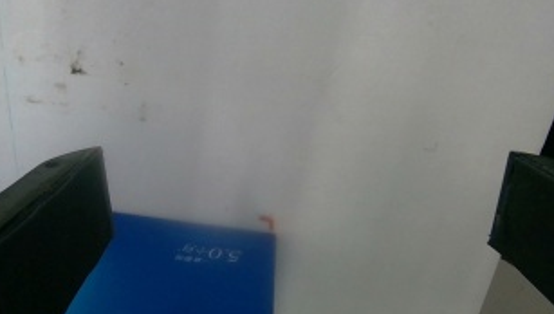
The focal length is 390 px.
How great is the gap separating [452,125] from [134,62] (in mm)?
172

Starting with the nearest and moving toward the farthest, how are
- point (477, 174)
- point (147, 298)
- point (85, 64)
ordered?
point (147, 298)
point (85, 64)
point (477, 174)

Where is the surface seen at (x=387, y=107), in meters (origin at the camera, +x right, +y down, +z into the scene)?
(0.058, -0.026, 0.209)

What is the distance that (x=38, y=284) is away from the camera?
6.7 cm

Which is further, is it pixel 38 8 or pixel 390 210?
pixel 390 210

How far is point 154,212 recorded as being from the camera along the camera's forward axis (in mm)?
230

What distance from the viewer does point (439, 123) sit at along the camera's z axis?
8.35 inches

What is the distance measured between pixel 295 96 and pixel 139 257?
0.116m

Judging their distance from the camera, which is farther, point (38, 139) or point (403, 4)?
point (38, 139)

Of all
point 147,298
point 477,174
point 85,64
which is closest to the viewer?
point 147,298

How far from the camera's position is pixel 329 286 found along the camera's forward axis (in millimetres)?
249

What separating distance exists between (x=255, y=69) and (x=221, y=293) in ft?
0.365

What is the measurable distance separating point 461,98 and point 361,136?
0.179 ft

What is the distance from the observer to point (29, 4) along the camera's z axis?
189 millimetres

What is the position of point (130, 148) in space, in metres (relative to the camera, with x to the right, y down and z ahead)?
(-0.082, -0.005, 0.217)

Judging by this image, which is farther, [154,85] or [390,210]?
[390,210]

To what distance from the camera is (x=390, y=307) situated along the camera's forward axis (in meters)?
0.255

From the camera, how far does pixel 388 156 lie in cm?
21.9

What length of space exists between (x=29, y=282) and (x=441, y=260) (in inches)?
9.11

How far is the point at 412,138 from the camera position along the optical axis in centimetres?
21.5

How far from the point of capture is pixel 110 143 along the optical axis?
21.5 centimetres

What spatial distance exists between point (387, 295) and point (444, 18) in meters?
0.166

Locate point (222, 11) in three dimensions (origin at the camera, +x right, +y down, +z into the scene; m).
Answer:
(-0.027, -0.072, 0.191)
